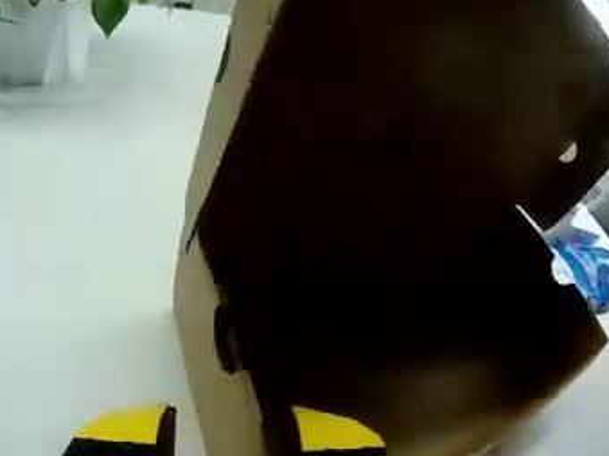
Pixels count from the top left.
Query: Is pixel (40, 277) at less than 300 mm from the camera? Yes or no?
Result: Yes.
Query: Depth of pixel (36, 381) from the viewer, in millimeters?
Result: 157 mm.
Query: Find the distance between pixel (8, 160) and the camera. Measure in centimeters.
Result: 25.9 cm.
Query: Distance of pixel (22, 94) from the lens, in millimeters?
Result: 339 mm.
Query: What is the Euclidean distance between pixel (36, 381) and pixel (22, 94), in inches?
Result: 14.2 in.
